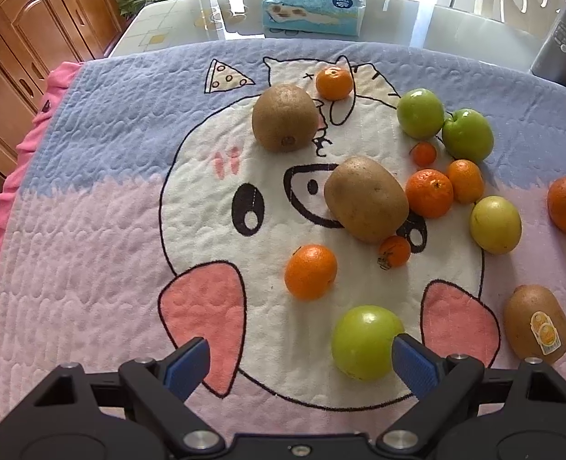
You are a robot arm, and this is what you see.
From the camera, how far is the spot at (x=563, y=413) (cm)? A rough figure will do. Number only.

5

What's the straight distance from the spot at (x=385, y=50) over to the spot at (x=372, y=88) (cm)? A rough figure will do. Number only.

7

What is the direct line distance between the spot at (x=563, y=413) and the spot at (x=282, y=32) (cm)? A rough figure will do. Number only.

50

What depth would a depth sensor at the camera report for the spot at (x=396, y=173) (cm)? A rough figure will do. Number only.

29

